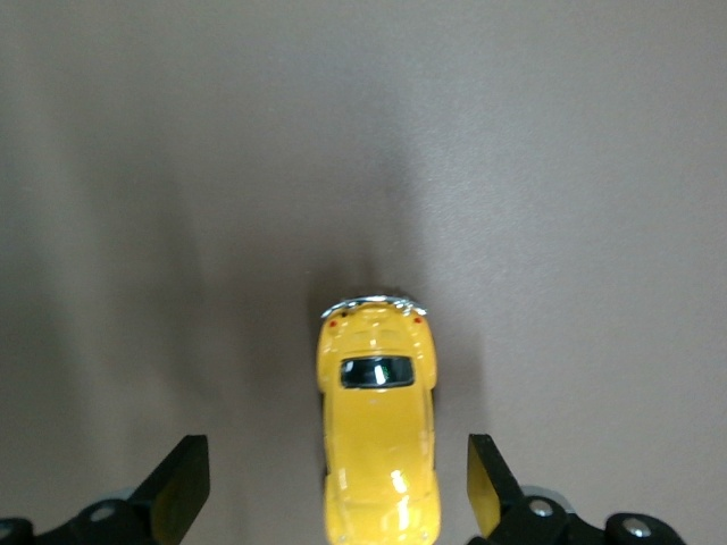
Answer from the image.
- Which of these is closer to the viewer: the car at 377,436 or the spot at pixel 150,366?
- The car at 377,436.
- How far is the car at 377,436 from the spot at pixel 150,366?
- 4.1 in.
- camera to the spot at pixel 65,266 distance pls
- 7.2 in.
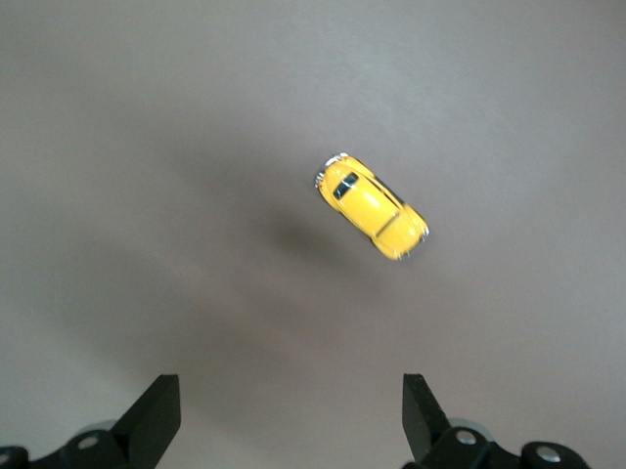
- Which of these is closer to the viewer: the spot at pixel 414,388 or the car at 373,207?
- The spot at pixel 414,388.
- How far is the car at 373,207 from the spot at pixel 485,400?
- 10.0 in.
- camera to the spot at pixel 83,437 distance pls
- 4.1 in.
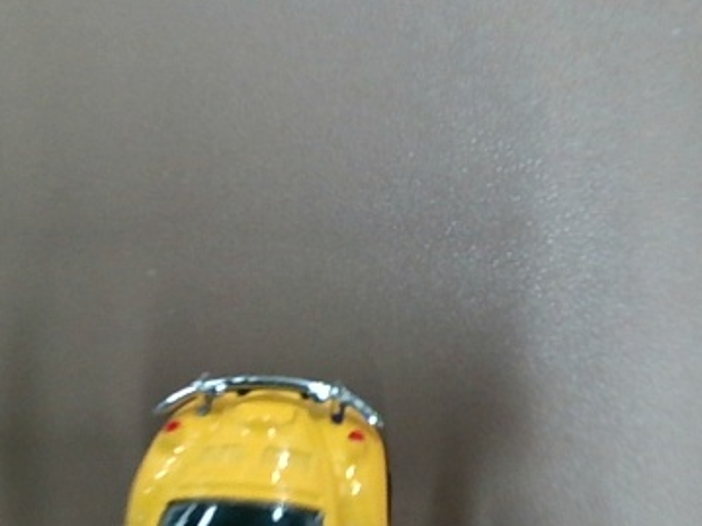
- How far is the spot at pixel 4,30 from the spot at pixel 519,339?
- 4.7 in.
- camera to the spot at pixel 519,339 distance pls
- 5.6 in.
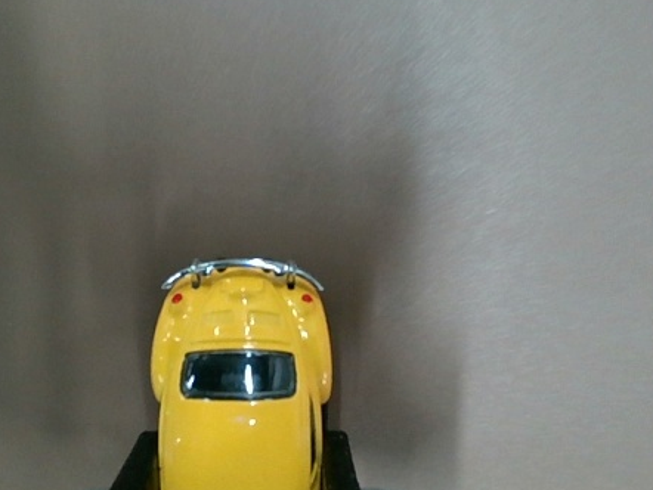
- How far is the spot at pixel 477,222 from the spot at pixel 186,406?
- 3.4 in.
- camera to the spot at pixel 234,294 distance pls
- 5.3 in.
